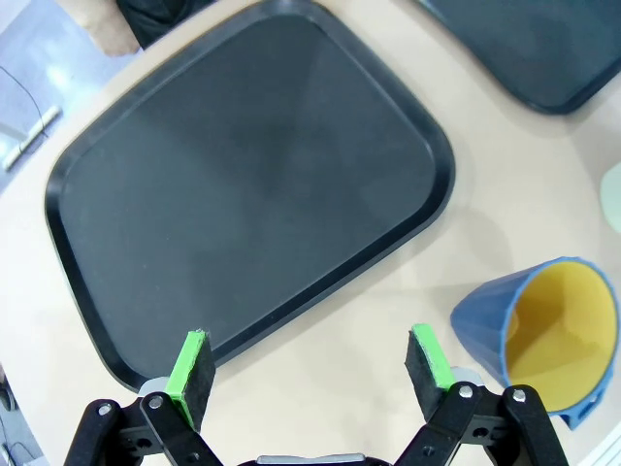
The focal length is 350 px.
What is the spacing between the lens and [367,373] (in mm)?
252

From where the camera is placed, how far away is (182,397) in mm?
96

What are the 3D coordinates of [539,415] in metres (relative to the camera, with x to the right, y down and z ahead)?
(0.065, 0.049, 0.075)

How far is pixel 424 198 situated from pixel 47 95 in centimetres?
208.4

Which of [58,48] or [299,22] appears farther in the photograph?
[58,48]

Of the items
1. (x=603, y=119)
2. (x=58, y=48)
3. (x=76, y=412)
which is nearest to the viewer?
(x=603, y=119)

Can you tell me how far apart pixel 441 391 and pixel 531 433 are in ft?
0.105

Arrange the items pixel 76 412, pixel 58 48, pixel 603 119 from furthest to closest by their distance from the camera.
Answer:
1. pixel 58 48
2. pixel 76 412
3. pixel 603 119

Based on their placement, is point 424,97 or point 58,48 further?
point 58,48

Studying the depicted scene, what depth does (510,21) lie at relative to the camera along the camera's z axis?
0.270 meters

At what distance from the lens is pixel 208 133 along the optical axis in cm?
28.9

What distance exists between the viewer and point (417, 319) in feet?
0.830

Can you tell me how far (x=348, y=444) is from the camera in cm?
24.6

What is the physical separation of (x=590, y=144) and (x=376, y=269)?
0.246 m

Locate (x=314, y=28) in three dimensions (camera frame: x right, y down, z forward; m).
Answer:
(0.005, -0.198, 0.290)

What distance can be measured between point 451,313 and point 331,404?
116 mm

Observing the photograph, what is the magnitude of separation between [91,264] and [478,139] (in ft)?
1.199

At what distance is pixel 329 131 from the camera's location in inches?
10.85

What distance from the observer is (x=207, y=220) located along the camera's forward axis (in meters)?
0.278

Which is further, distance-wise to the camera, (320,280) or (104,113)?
(104,113)

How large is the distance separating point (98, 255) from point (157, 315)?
0.281ft

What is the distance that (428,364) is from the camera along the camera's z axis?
10.6 centimetres

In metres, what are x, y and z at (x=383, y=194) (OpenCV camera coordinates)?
(0.057, -0.034, 0.264)
